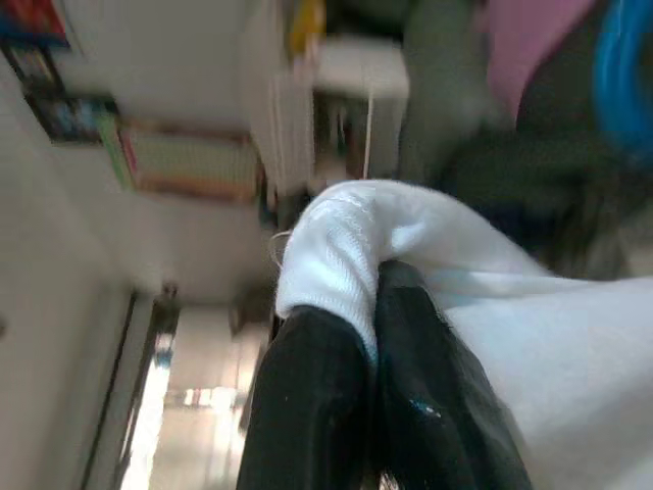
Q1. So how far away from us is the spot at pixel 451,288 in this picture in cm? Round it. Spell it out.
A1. Eleven centimetres

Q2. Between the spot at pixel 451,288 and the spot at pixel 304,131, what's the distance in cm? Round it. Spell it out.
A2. One hundred twelve centimetres

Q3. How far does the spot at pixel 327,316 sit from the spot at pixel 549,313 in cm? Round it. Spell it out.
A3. Six centimetres

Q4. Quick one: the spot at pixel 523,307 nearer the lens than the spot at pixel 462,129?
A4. Yep

